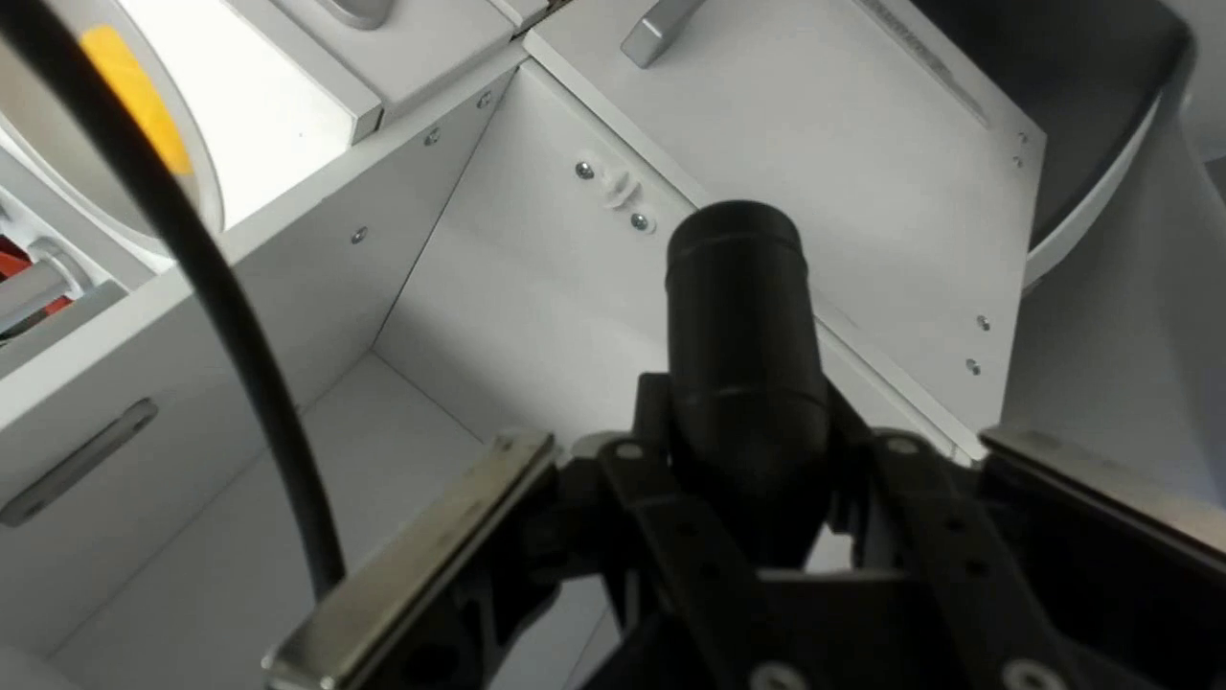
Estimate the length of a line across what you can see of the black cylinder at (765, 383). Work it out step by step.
Actual span ~ 3.3 cm
Endpoints: (672, 386), (826, 382)
Span in the image = sqrt((826 - 672)**2 + (386 - 382)**2) = 154 px
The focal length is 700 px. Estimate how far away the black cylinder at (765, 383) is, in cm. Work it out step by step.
Depth = focal length * actual span / span in the image = 700 * 3.3 / 154 = 15.0 cm
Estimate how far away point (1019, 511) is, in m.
0.123
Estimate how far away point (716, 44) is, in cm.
32.5
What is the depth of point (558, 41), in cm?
27.5
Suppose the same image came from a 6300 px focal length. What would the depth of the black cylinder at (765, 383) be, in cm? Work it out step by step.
Depth = focal length * actual span / span in the image = 6300 * 3.3 / 154 = 135.0 cm
